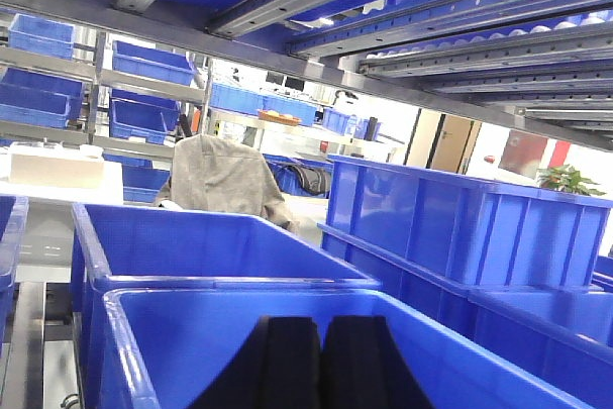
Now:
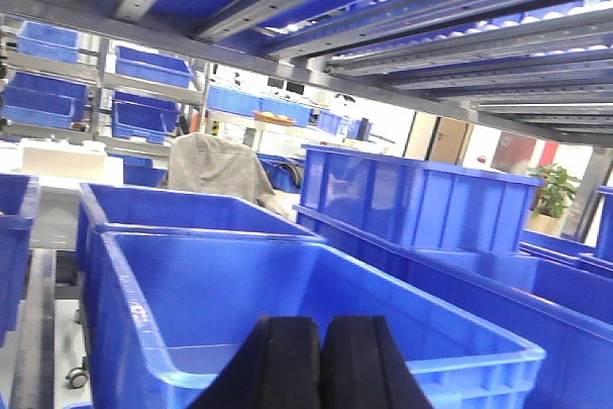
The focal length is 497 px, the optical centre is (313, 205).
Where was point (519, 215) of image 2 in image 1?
[593, 243]
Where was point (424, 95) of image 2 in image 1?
[467, 99]
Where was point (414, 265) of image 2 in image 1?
[484, 313]
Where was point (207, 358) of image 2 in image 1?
out of view
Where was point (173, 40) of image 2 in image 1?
[184, 35]
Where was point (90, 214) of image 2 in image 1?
[87, 255]
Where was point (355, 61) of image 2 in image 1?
[395, 60]
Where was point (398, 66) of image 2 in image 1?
[454, 66]
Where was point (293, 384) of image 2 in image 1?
on the gripper
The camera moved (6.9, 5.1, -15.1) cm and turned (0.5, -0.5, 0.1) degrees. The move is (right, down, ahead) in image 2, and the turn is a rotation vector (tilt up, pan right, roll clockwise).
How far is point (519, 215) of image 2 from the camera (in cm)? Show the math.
Same point in image 1: (593, 243)
Lens distortion: small
With the camera's turn undone = (593, 243) rotated by (-0.5, 0.5, -0.1) degrees = (599, 247)
Disparity in x = 599 - 519 = 80 px
Pixels from centre = 599 - 313 = 286 px
Depth = (focal length · move right - pixels from centre · move ahead) / disparity = (497 · 6.9 - 286 · (-15.1)) / 80 = (3429.3 - (-4318.6)) / 80 = 7747.9 / 80 = 96.8 cm
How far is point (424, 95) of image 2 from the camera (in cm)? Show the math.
Same point in image 1: (467, 99)
Lens distortion: small
With the camera's turn undone = (467, 99) rotated by (-0.5, 0.5, -0.1) degrees = (471, 103)
Disparity in x = 471 - 424 = 47 px
Pixels from centre = 471 - 313 = 158 px
Depth = (focal length · move right - pixels from centre · move ahead) / disparity = (497 · 6.9 - 158 · (-15.1)) / 47 = (3429.3 - (-2385.8)) / 47 = 5815.1 / 47 = 123.7 cm
